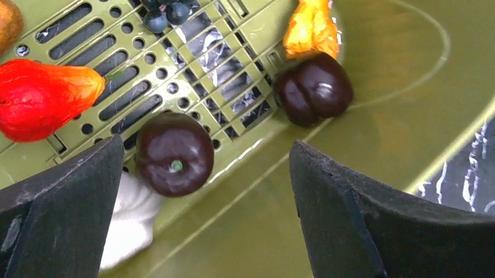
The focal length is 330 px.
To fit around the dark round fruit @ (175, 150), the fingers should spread 2.2 inches.
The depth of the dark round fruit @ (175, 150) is 9.1 inches.
